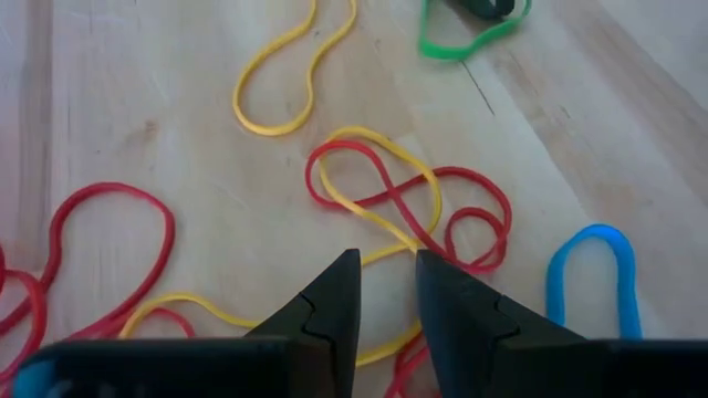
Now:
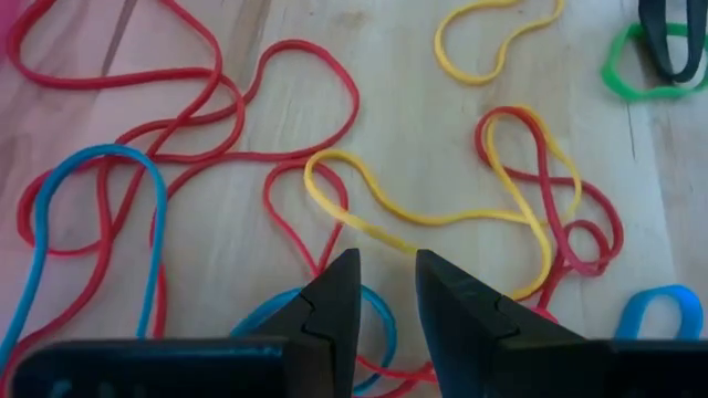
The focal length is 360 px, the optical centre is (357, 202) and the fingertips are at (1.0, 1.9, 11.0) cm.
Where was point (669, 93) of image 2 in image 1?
[501, 30]
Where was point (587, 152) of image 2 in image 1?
[439, 134]
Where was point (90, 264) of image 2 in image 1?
out of view
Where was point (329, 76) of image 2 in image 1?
[133, 205]
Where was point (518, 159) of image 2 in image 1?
[365, 184]
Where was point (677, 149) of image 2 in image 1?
[533, 80]
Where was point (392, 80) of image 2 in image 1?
[202, 173]
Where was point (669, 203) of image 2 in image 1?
[549, 141]
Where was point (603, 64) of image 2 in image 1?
[418, 39]
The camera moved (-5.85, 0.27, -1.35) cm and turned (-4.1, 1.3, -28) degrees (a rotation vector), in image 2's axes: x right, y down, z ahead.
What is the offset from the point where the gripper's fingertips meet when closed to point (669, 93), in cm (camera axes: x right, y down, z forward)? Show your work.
Match in image 1: (501, 30)
Lens distortion: small
Corrected for the turn = (501, 30) rotated by (4.1, -1.3, 28) degrees = (567, 89)
Disparity in x = 567 - 669 = -102 px
Pixels from centre = 567 - 357 = 210 px
Depth = (focal length * move right - pixels from centre * move ahead) / disparity = (360 * (-5.85) - 210 * (-1.35)) / (-102) = (-2106 - (-283.5)) / (-102) = -1822.5 / (-102) = 17.9 cm
Right of the camera: about 15.8 cm
Down from the camera: about -5.5 cm
Offset = (right, down, depth) - fingertips = (15.8, -5.5, 17.9) - (1.0, 1.9, 11.0) = (14.8, -7.4, 6.9) cm
Between the fingers? no
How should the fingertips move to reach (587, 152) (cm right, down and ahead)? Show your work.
Match in image 1: (439, 134)
Lens distortion: small
Corrected for the turn = (439, 134) rotated by (4.1, -1.3, 28) degrees = (460, 154)
Disparity in x = 460 - 587 = -127 px
Pixels from centre = 460 - 357 = 103 px
Depth = (focal length * move right - pixels from centre * move ahead) / disparity = (360 * (-5.85) - 103 * (-1.35)) / (-127) = (-2106 - (-139.05)) / (-127) = -1966.95 / (-127) = 15.5 cm
Right of the camera: about 10.1 cm
Down from the camera: about -2.2 cm
Offset = (right, down, depth) - fingertips = (10.1, -2.2, 15.5) - (1.0, 1.9, 11.0) = (9.1, -4.1, 4.5) cm
Between the fingers? no
